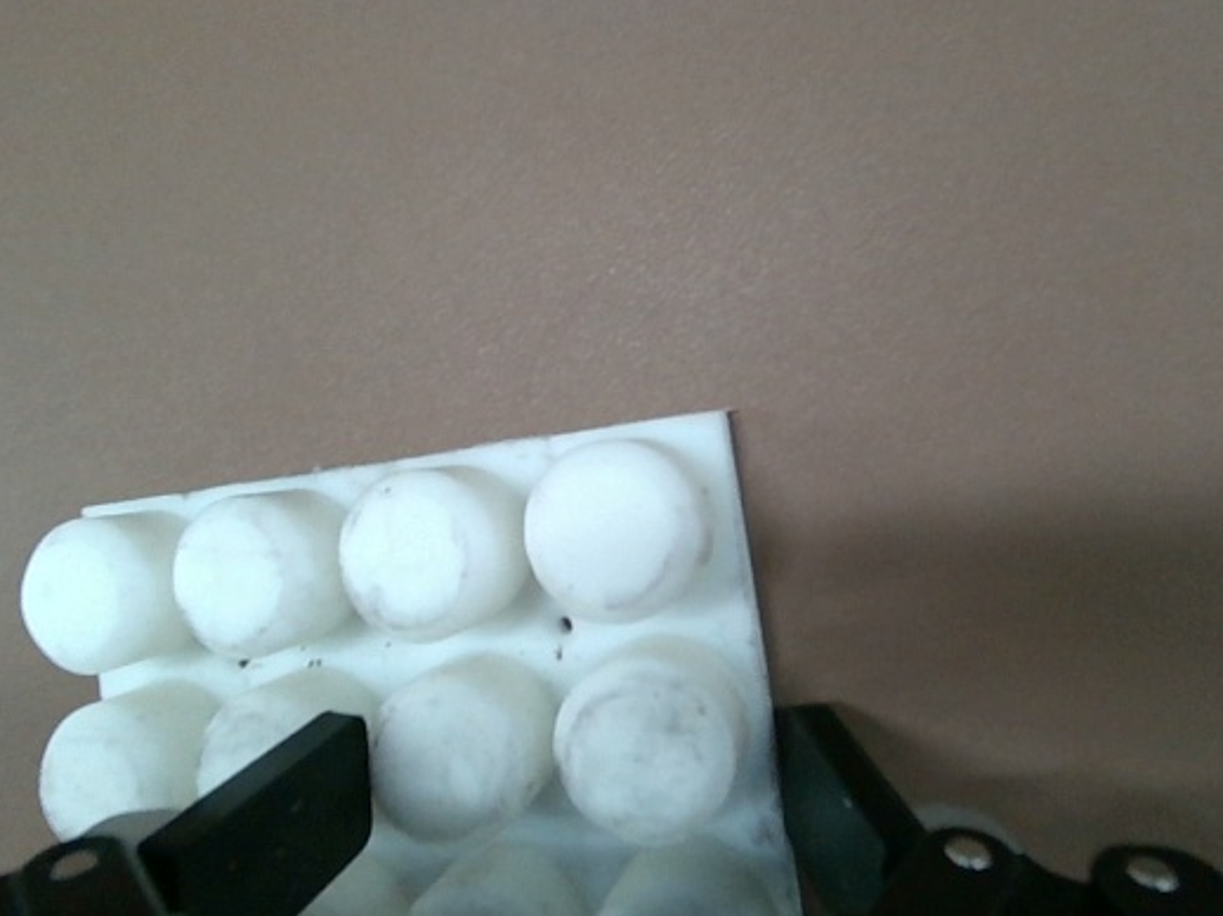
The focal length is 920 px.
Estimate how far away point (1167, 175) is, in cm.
13.9
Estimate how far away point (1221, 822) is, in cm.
13.3
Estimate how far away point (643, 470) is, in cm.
13.7
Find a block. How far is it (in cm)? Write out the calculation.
Pixel: (530, 610)
Opposite edges: (43, 786), (765, 682)
Apparent size = sqrt((765 - 43)^2 + (786 - 682)^2) = 729 px
Actual size ≈ 12.1 cm
Distance from the camera = focal length * actual size / apparent size = 920 * 12.1 / 729 = 15.3 cm
